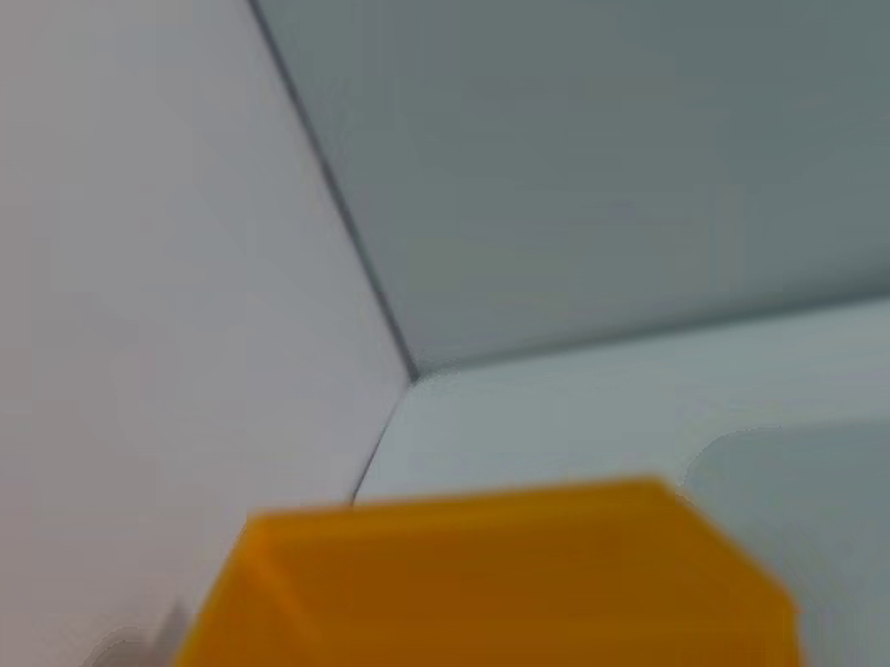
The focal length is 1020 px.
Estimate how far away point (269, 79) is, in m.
0.654
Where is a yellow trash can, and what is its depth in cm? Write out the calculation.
Pixel: (488, 575)
Opposite edges: (222, 572), (766, 572)
Size in pixels = 766 − 222 = 544 px
True size ≈ 21.9 cm
Distance = focal length × true size / size in pixels = 1020 × 21.9 / 544 = 41.1 cm
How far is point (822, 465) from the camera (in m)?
0.518
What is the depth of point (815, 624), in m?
0.444
